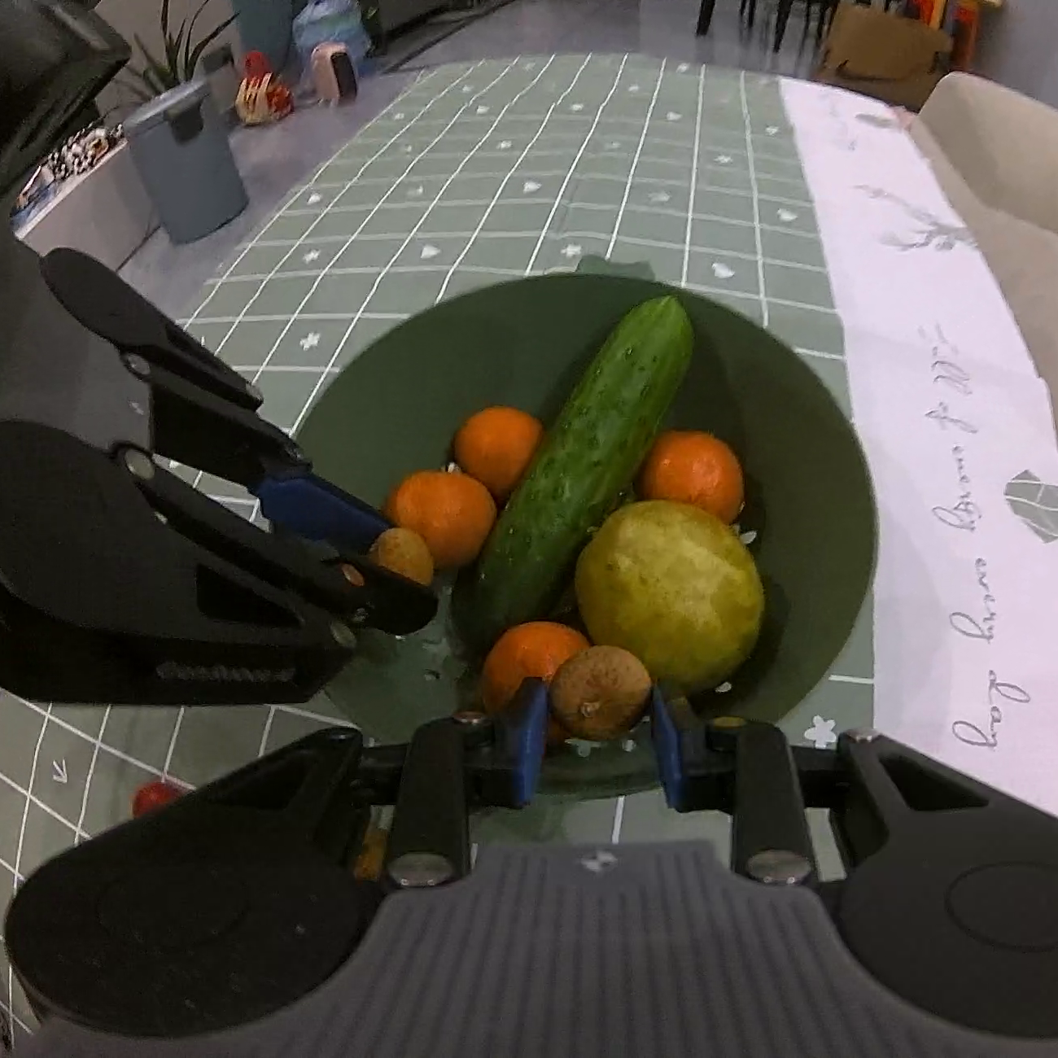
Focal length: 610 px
[request] check: width of the brown kiwi at (603,684) < 1.3 centimetres? Return JSON.
[reply] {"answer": false}
[request] Depth reading at the grey bin at (178,141)? In cm, please. Return JSON.
[reply] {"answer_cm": 90.3}
[request] How far is the brown kiwi at (603,684) from where the picture was taken? In cm, please. Return JSON.
[reply] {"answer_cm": 13.8}
